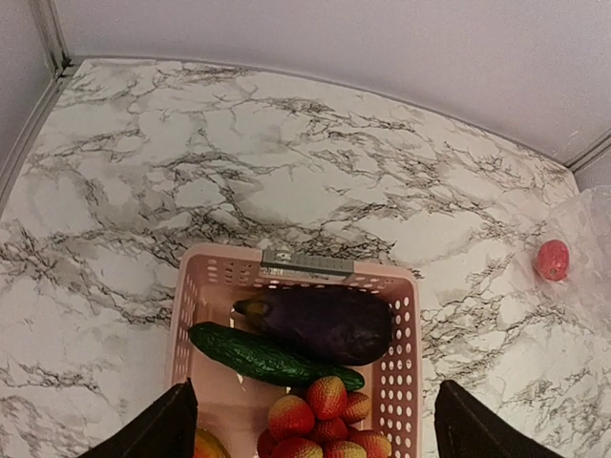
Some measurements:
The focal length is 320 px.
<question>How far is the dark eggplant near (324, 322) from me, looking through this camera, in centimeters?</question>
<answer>27.1</answer>
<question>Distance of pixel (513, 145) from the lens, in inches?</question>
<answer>23.0</answer>
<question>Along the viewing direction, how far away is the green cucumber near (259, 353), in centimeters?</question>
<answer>26.6</answer>
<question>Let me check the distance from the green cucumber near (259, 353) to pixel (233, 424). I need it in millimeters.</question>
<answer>84</answer>
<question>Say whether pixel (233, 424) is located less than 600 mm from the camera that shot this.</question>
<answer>yes</answer>
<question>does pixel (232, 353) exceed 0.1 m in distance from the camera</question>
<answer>yes</answer>
